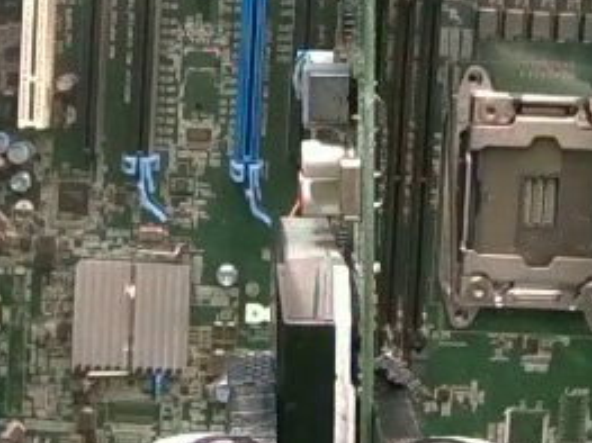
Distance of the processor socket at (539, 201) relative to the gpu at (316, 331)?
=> I get 245 millimeters.
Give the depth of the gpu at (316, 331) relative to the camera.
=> I'd estimate 125 millimeters.
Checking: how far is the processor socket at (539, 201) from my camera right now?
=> 351 millimeters, roughly.
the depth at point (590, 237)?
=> I'd say 354 millimeters.
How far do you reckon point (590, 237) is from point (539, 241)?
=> Roughly 21 millimeters.
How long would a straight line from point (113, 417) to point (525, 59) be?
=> Straight line: 215 millimeters.
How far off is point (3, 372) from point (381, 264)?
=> About 155 millimeters apart.
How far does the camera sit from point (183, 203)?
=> About 348 millimeters.
